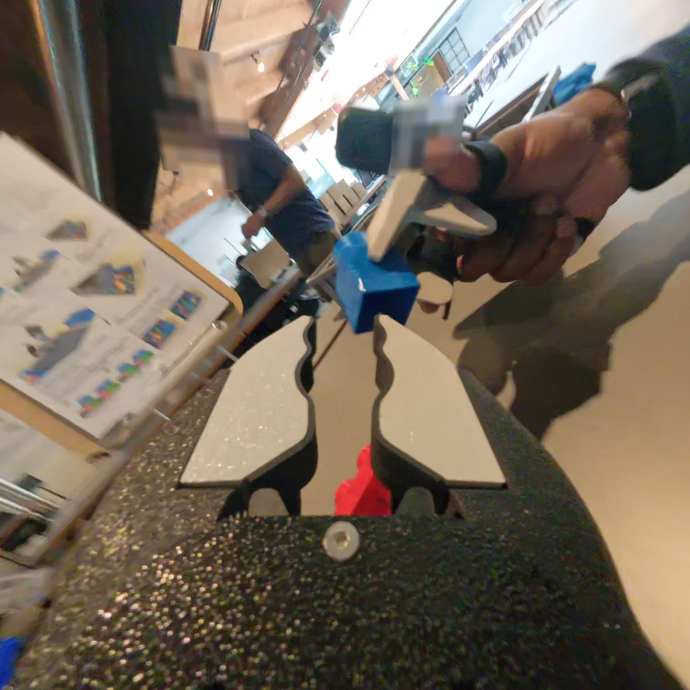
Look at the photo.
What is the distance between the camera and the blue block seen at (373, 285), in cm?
About 14.0 cm from the camera.

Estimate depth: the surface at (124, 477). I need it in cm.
The depth is 6.2 cm.

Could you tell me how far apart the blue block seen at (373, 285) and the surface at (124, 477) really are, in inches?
approx 4.5 in

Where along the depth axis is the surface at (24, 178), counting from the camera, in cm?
Estimated at 46.3 cm.

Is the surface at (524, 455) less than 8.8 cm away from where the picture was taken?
Yes.

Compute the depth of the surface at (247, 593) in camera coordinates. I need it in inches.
1.7 in, roughly.

